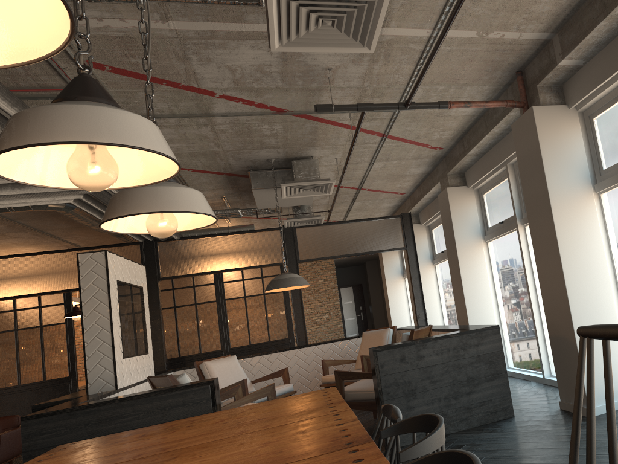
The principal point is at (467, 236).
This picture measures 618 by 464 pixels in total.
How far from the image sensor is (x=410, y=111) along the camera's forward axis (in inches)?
204

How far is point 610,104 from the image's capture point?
14.0ft

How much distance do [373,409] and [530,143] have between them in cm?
286

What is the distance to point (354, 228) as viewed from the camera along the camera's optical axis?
335 inches

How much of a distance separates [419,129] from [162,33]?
2916mm

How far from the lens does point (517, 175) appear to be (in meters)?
6.01

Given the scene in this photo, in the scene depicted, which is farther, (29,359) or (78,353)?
(78,353)

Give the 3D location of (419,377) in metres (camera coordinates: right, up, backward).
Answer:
(-0.42, -1.20, -4.29)

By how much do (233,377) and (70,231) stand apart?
156 inches

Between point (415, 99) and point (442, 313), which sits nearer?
point (415, 99)

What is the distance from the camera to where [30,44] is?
72cm

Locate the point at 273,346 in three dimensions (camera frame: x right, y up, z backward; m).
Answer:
(-3.40, -1.91, -8.75)

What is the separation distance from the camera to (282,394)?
5.97 m

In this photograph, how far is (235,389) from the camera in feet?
16.4

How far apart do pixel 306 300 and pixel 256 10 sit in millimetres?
10274

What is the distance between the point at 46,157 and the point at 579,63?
376 centimetres

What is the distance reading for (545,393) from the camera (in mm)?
5277

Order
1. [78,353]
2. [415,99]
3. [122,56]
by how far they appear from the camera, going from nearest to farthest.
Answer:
[122,56] → [415,99] → [78,353]

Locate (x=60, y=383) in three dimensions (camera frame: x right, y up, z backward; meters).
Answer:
(-6.24, -2.25, -7.69)

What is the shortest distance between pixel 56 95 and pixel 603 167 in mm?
4343

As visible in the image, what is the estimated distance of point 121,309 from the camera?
4.94m

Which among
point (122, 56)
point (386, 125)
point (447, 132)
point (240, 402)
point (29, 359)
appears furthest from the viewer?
point (29, 359)

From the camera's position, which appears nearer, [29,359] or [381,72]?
[381,72]
